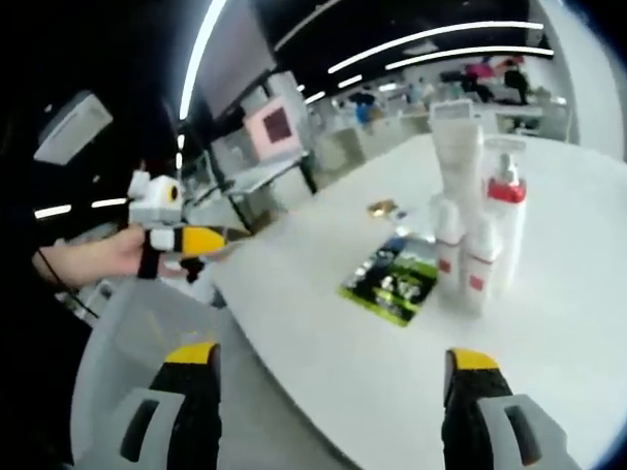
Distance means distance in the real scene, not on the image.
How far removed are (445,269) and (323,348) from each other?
0.532ft

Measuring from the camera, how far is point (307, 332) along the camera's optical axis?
262mm

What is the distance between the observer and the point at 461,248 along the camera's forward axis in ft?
0.565

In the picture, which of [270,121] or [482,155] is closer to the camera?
[482,155]

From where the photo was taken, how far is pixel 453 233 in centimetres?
17.0

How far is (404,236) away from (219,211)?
166.7 cm

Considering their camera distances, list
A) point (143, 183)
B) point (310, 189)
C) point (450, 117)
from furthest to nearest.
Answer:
point (450, 117) → point (310, 189) → point (143, 183)

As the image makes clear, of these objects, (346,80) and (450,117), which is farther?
(346,80)

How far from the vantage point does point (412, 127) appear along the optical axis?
2.240 metres

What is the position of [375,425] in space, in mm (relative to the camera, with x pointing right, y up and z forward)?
(52, -165, 132)

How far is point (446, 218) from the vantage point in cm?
17.0

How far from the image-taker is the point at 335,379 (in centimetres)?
19.0

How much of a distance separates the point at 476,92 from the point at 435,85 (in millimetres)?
770

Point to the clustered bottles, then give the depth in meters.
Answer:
[467, 223], 0.164 meters

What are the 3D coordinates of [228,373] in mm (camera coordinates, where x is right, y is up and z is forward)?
(-126, -196, 254)

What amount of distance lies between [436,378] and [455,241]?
0.130m

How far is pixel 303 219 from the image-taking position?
0.590m

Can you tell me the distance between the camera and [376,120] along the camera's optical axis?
264.6 cm
